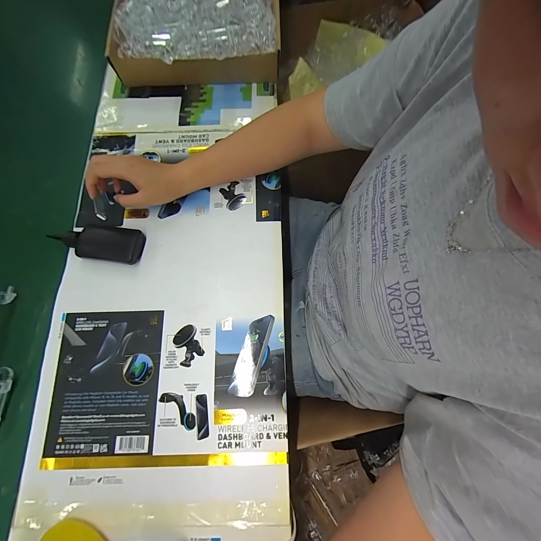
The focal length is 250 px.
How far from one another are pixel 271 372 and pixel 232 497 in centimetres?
14.9

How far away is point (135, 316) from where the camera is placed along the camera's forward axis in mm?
370

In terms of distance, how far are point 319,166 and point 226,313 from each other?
1.509 ft

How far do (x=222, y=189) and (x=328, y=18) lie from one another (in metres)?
0.663

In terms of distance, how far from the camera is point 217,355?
353mm

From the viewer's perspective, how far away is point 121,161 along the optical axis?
0.351 metres

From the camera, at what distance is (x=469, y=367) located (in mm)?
198

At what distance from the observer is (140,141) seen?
45.6 cm

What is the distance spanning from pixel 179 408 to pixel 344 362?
254 millimetres

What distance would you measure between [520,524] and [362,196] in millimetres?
325

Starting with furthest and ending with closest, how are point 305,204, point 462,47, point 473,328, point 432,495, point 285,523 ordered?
1. point 305,204
2. point 285,523
3. point 432,495
4. point 462,47
5. point 473,328

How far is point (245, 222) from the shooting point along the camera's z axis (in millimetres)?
410

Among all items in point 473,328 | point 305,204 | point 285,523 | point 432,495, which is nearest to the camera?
point 473,328

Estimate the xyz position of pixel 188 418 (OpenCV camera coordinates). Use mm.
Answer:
(-109, 195, 334)

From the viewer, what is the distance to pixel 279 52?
43.8cm

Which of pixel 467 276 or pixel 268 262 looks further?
pixel 268 262

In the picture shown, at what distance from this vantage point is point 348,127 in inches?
12.96

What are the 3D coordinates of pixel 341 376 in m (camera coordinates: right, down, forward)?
(0.121, 0.181, 0.431)

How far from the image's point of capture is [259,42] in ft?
1.476

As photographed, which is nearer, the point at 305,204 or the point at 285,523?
the point at 285,523

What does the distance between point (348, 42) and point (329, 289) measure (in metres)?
0.701

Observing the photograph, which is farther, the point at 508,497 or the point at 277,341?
the point at 277,341

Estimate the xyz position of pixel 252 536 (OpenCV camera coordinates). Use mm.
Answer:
(-21, 313, 297)
